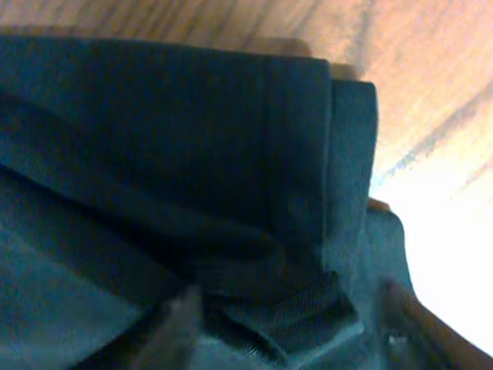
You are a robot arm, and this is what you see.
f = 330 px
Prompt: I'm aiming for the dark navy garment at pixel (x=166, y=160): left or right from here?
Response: left

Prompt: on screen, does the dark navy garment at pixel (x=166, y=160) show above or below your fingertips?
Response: above

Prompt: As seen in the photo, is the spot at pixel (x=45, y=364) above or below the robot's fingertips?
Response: below

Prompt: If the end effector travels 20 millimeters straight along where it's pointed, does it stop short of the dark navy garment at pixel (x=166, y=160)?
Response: yes

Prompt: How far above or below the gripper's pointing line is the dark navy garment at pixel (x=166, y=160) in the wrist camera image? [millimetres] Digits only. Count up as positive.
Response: 32

